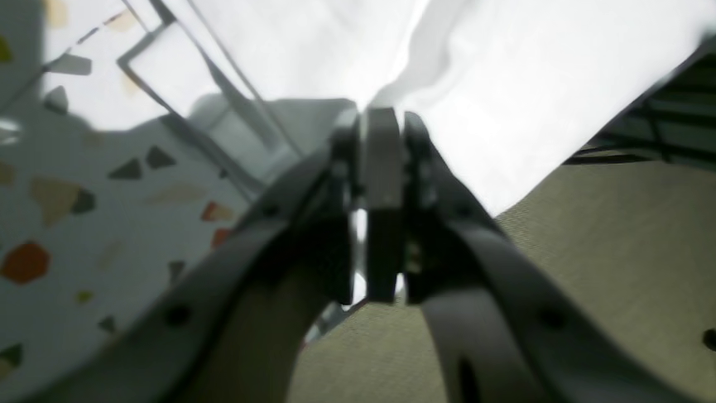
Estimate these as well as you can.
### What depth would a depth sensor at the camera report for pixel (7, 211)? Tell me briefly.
The camera sees pixel (7, 211) at a depth of 14.4 cm.

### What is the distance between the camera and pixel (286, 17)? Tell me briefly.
The scene depth at pixel (286, 17) is 14.9 cm.

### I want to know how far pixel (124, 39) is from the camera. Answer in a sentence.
The distance between the camera and pixel (124, 39) comes out to 13.9 cm.

